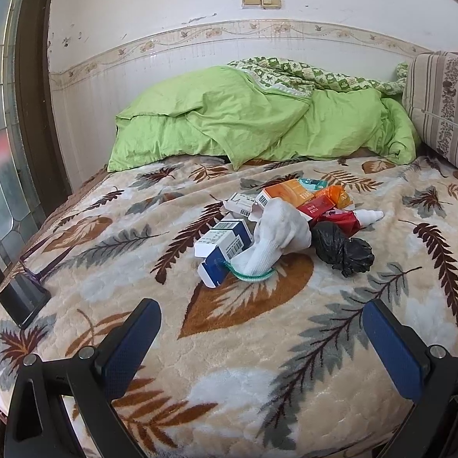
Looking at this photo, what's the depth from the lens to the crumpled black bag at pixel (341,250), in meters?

0.255 m

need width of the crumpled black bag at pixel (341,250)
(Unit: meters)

0.039 m

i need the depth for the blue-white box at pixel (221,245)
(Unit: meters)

0.275 m

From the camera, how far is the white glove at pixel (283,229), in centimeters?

24.5 cm

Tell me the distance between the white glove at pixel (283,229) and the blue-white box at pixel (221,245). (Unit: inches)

3.1 in

